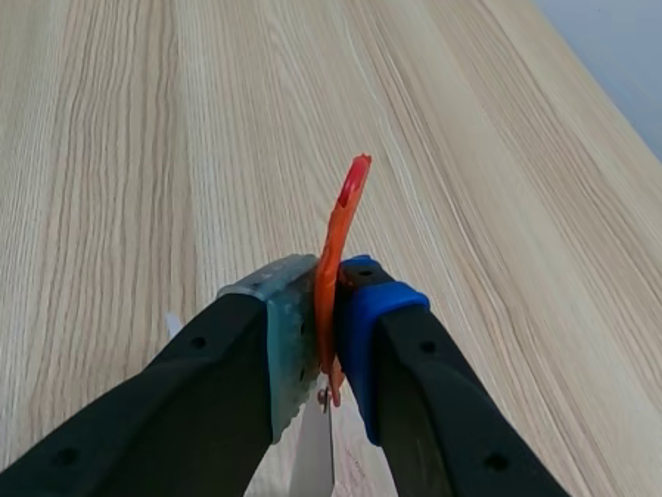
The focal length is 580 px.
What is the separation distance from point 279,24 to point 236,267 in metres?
0.28

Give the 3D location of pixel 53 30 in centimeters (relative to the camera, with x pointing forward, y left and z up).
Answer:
(45.9, 20.9, 16.5)

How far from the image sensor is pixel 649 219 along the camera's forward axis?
43.0 cm

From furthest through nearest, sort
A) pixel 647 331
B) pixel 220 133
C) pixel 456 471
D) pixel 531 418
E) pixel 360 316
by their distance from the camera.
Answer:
pixel 220 133 → pixel 647 331 → pixel 531 418 → pixel 360 316 → pixel 456 471

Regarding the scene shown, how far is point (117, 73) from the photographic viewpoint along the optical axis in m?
0.44

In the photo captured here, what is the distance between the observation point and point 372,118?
45.3 centimetres

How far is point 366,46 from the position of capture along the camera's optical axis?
1.711 feet

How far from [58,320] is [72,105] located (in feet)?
0.57

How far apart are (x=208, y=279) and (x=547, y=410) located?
0.20m

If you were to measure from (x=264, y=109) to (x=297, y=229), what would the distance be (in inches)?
4.72

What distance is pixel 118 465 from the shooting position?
0.209 ft

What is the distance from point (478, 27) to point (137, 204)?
400 mm

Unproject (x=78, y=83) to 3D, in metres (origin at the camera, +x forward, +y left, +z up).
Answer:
(0.424, 0.176, 0.116)

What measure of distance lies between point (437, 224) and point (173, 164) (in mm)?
178

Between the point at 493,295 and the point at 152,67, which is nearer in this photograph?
the point at 493,295

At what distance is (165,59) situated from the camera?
45.8cm

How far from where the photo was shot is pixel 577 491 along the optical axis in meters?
0.28

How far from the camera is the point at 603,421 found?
1.009ft

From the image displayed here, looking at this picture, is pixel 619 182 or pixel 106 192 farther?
pixel 619 182

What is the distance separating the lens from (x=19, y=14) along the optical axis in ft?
1.53

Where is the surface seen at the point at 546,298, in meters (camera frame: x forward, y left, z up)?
(0.361, -0.139, -0.032)

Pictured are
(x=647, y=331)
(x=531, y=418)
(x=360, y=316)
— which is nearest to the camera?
(x=360, y=316)

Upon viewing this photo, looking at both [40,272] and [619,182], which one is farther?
[619,182]
